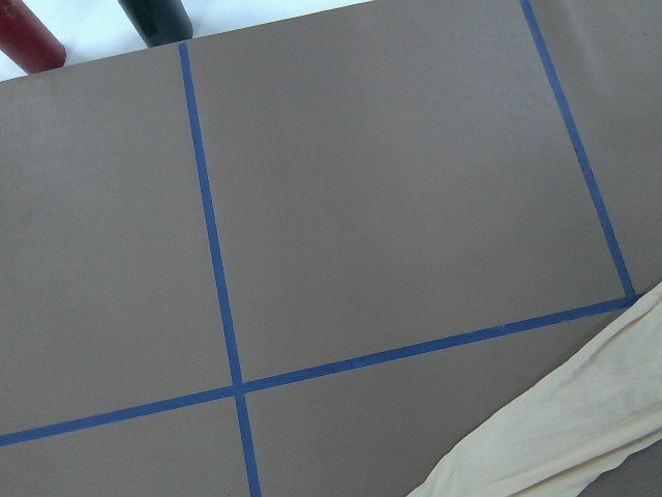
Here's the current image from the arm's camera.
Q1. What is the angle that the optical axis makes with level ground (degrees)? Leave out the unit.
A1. 77

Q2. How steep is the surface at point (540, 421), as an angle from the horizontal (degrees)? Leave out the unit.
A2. 1

